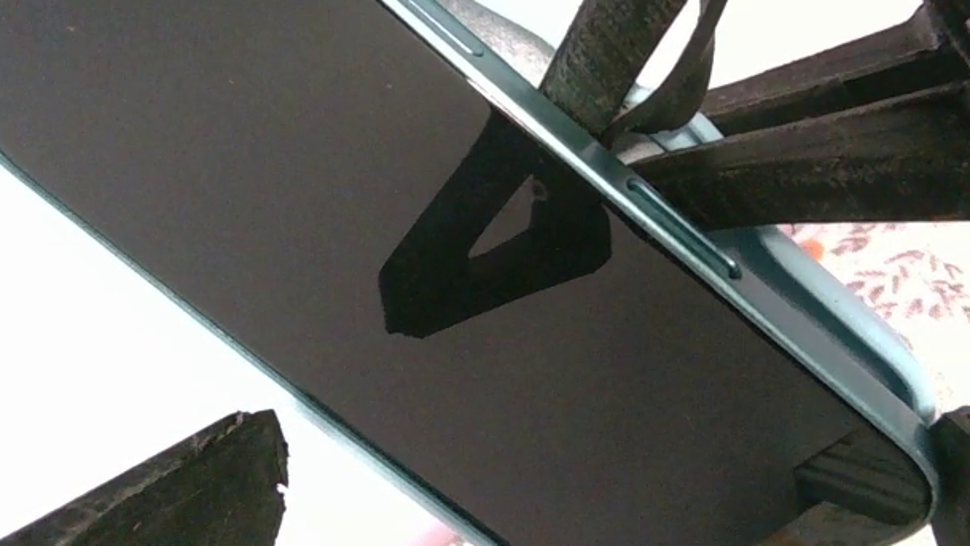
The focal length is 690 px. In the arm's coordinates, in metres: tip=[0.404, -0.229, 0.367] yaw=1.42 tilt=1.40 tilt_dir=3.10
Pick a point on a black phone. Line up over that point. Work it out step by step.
Black phone: at (212, 96)
Spot straight below the gripper: (616, 462)
Offset right in the picture ~ -0.023 m
Offset up in the picture ~ 0.025 m
Picture right, in the arm's axes = (cos(yaw), sin(yaw)) = (cos(1.42), sin(1.42)) = (0.150, 0.989)
Picture up, in the arm's axes = (-sin(yaw), cos(yaw)) = (-0.989, 0.150)
Move = offset right * picture right + offset up * picture up = -0.023 * (0.150, 0.989) + 0.025 * (-0.989, 0.150) = (-0.028, -0.019) m
New position = tip + move = (0.404, -0.229) + (-0.028, -0.019) = (0.376, -0.248) m
Distance to move = sqrt((-0.028)**2 + (-0.019)**2) = 0.034 m
Lined up before the move (within 0.02 m)? 0.034 >= 0.02, so no
